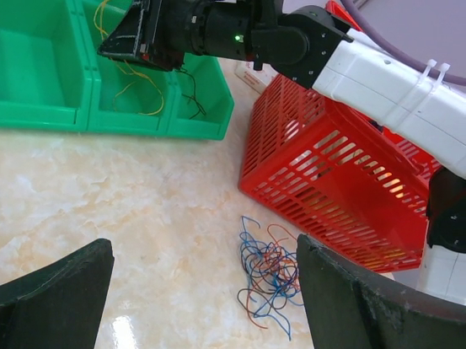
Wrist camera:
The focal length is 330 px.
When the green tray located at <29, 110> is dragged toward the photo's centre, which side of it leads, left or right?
Right
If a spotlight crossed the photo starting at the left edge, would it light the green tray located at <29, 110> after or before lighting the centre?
Before
